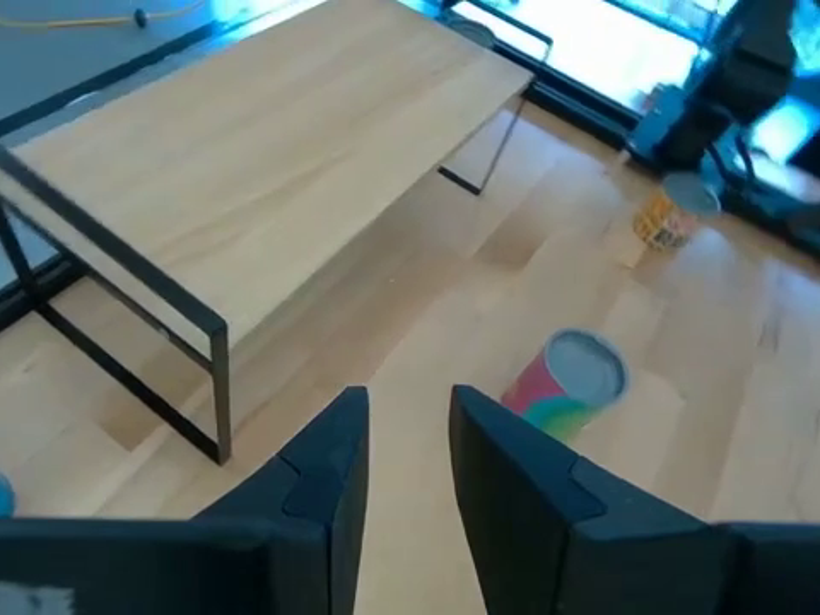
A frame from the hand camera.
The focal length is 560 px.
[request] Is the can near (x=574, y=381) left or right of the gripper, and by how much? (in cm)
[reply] In the left-right direction, the can near (x=574, y=381) is displaced from the claw by 14.7 centimeters right.
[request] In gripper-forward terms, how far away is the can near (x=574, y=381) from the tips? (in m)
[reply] For the fingertips to be even with the can near (x=574, y=381), the arm must advance 0.257 meters.
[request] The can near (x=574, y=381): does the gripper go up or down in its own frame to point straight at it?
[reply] In the tool frame, pointing straight at the can near (x=574, y=381) requires the gripper to move down.
